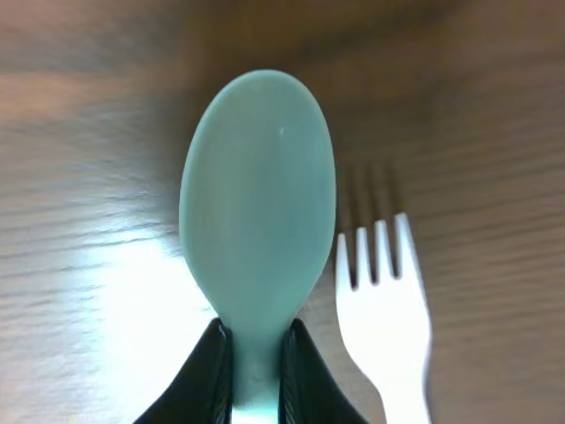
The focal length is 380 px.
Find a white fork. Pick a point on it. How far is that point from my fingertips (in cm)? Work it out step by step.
Where the fingertips would meet: pixel (252, 350), depth ≈ 9.5 cm
White fork: pixel (383, 312), depth ≈ 11.7 cm
Ahead = object depth - fingertip depth = 11.7 - 9.5 = 2.2 cm
Right of the fingertips ≈ 4.0 cm
Down from the fingertips ≈ -0.3 cm
Total distance = sqrt(ahead^2 + right^2 + down^2) = sqrt(2.2^2 + 4.0^2 + (-0.3)^2) = 4.6 cm
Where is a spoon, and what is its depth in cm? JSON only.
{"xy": [258, 186], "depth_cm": 9.2}
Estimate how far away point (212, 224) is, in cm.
9.6
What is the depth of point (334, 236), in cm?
11.0
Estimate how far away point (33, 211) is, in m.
0.107
